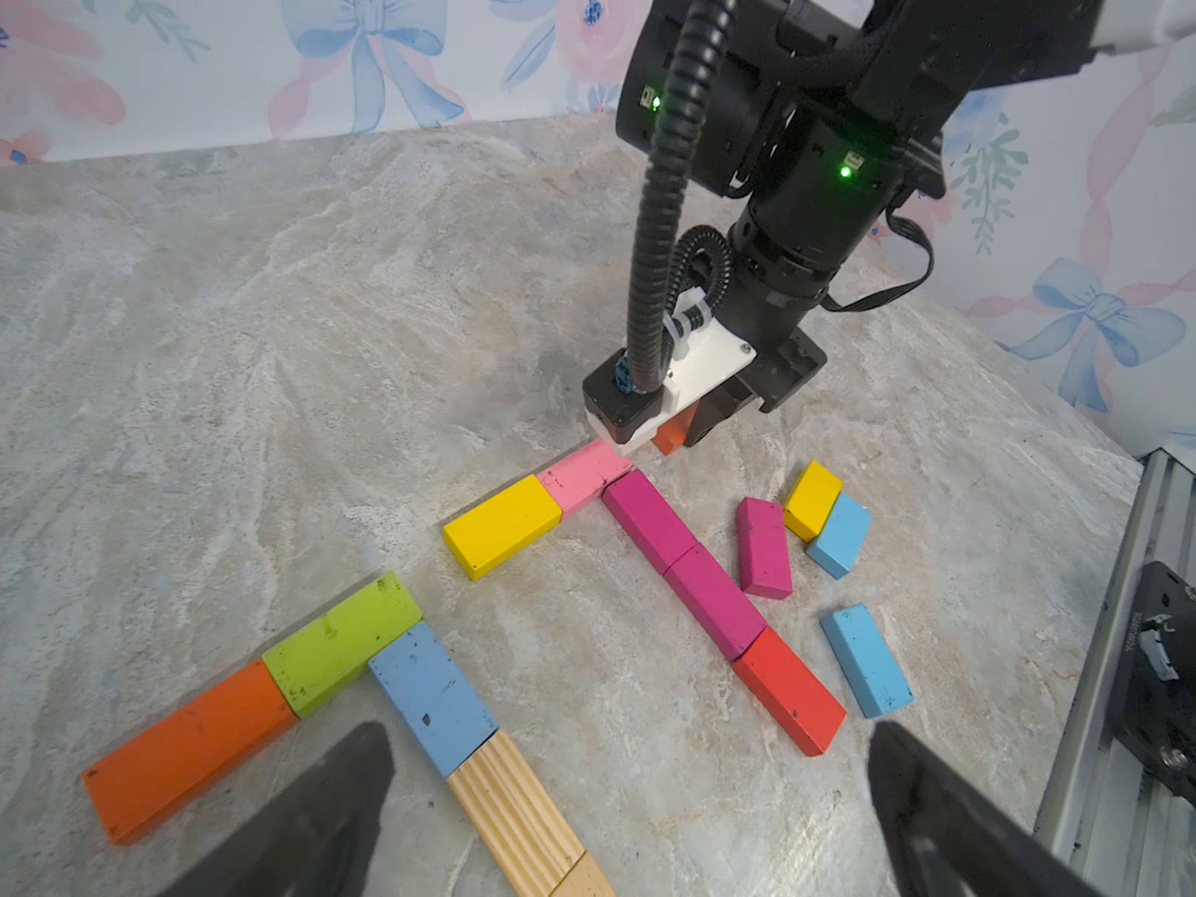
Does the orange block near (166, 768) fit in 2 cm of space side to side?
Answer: no
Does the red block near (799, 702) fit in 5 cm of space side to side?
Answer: yes
